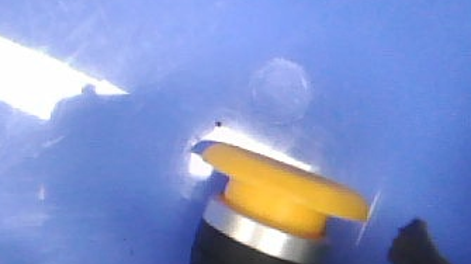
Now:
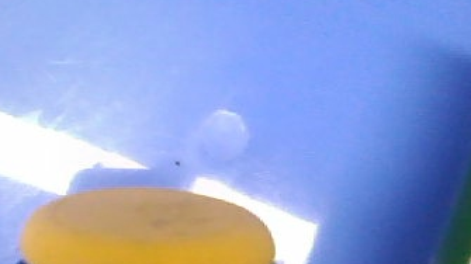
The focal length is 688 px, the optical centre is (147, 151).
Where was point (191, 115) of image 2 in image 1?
[240, 62]
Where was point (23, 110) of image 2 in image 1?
[25, 43]
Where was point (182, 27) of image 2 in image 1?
out of view
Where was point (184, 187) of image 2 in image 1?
hidden
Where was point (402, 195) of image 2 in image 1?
out of view
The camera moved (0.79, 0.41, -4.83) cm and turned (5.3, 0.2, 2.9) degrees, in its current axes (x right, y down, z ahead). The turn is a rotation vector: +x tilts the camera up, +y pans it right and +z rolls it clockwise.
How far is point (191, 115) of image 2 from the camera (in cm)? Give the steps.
Match in image 1: (240, 62)
Lens distortion: small
Without the rotation = (240, 62) rotated by (-5.3, -0.2, -2.9) degrees = (234, 122)
Shift in x = 234 - 191 = 43 px
Pixels from centre = 234 - 147 = 87 px
Depth = (focal length · move right - pixels from centre · move ahead) / shift = (688 · 0.79 - 87 · (-4.83)) / 43 = (543.52 - (-420.21)) / 43 = 963.73 / 43 = 22.4 cm
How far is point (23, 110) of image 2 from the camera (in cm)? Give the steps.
Match in image 1: (25, 43)
Lens distortion: small
Without the rotation = (25, 43) rotated by (-5.3, -0.2, -2.9) degrees = (20, 114)
Shift in y = 114 - 110 = 4 px, too small to triangulate
Estimated depth ≈ 22.6 cm
